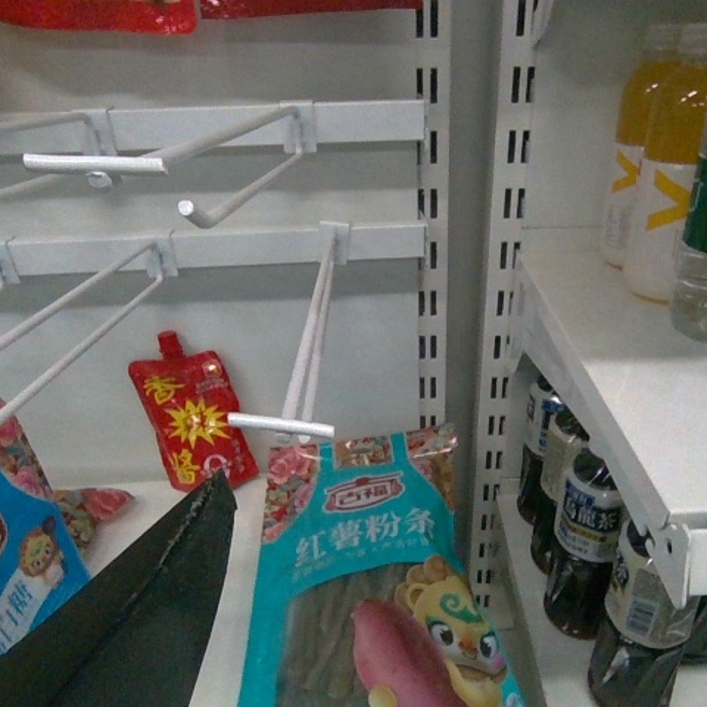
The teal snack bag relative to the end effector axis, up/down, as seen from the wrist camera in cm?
30.5 cm down
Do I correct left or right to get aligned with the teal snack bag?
Left
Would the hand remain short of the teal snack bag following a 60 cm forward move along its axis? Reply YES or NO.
NO
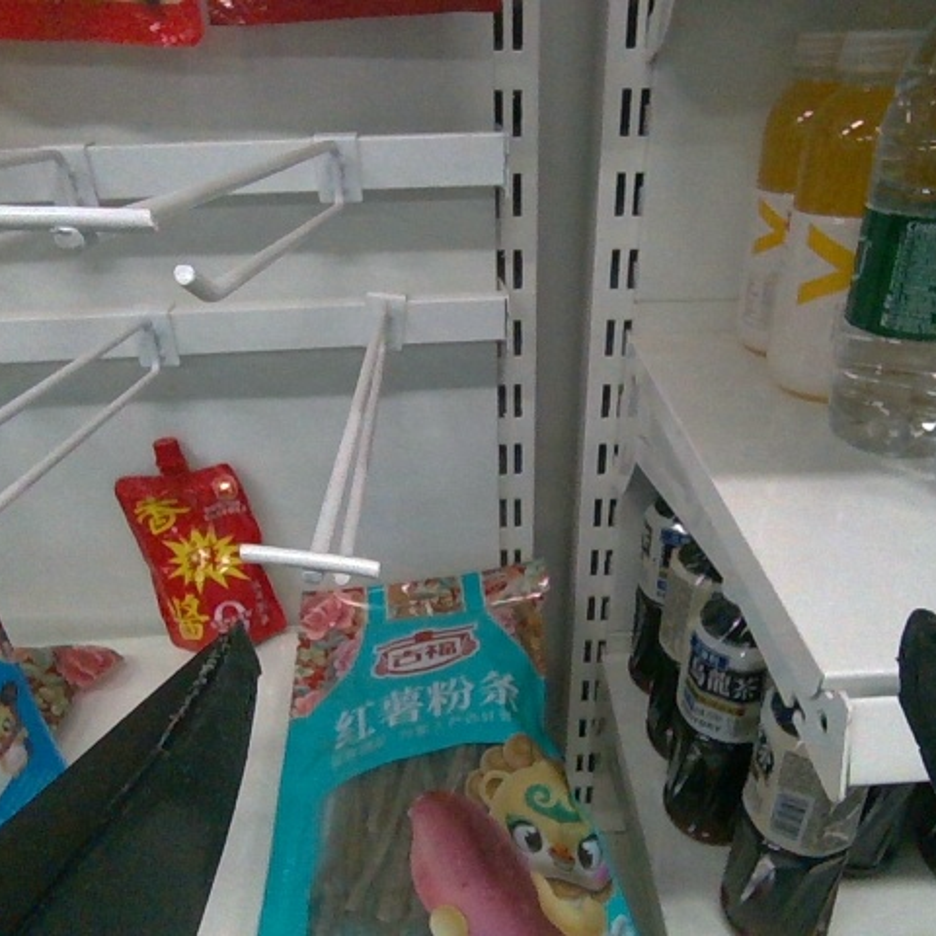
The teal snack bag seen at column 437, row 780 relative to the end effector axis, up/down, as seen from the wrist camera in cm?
30.9 cm down
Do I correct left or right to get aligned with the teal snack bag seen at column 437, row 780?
Left
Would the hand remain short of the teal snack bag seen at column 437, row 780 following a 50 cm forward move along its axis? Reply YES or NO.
NO
